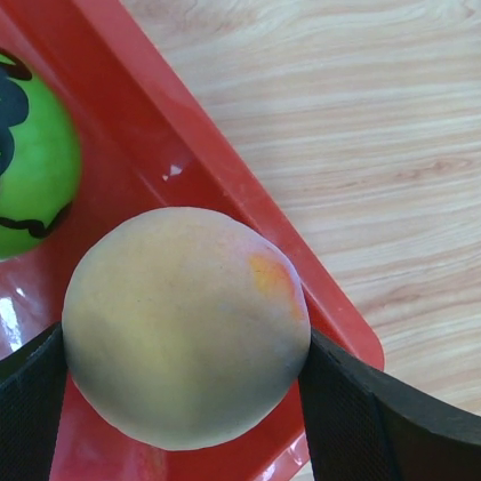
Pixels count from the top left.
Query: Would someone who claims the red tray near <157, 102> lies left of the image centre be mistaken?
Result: no
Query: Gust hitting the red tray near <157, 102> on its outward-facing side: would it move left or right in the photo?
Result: right
